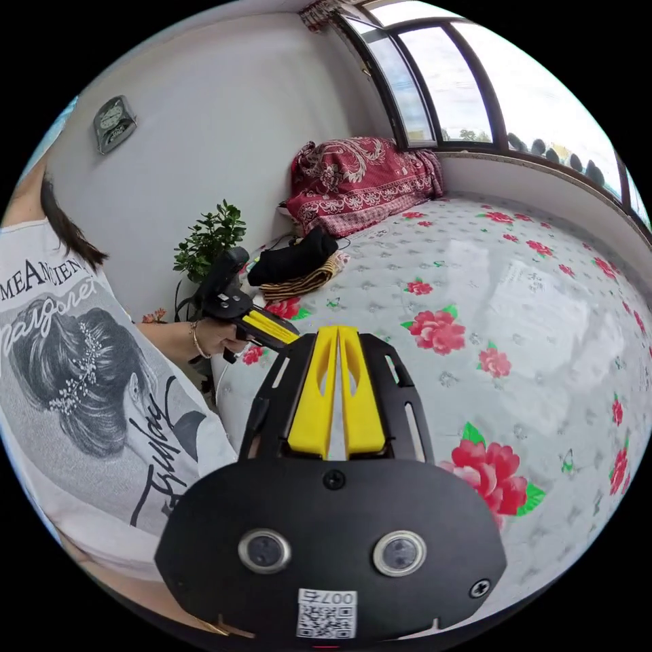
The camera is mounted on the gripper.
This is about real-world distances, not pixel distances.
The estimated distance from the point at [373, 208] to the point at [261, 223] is 65.4 centimeters.
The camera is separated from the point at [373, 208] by 82.5 centimeters.
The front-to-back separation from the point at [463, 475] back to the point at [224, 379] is 25.8 centimeters.
